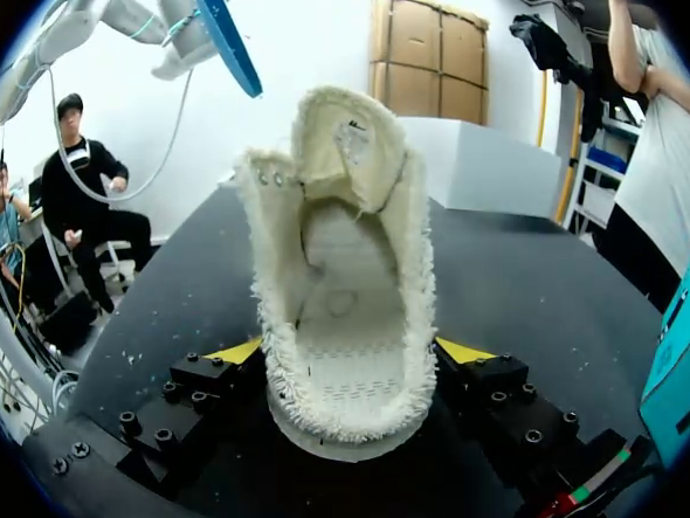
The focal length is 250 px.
What depth does the camera see the spot at (274, 95) at?
~118.3 cm.
Kindly provide the distance between the table at pixel (538, 288) and the white box at pixel (491, 159).
~23.8 cm.
Which is nearer in depth, the white box at pixel (491, 159) or the table at pixel (538, 288)?
The table.
Could you estimate how far the spot at (420, 136) is from the camera?
~41.8 cm.
Tell me the distance from the camera to the spot at (201, 207).
~32.8 cm.
Would you say the spot at (442, 75) sits under 57 cm away from the camera? (Y/N)
N.
Give the depth of the spot at (466, 115) relative to the camera.
~125.1 cm.
